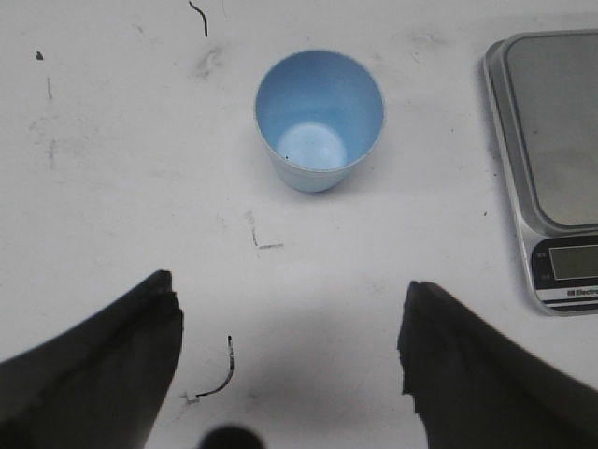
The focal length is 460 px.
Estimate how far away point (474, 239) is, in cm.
33.0
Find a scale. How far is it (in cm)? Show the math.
Location: (540, 74)
Edges: (541, 33), (541, 303)
Size in pixels = 303 − 33 = 270 px
Physical size ≈ 18.9 cm
Depth = focal length × physical size / size in pixels = 460 × 18.9 / 270 = 32.2 cm
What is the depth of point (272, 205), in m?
0.332
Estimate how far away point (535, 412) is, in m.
0.067
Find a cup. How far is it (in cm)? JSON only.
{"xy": [319, 100], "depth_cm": 31.9}
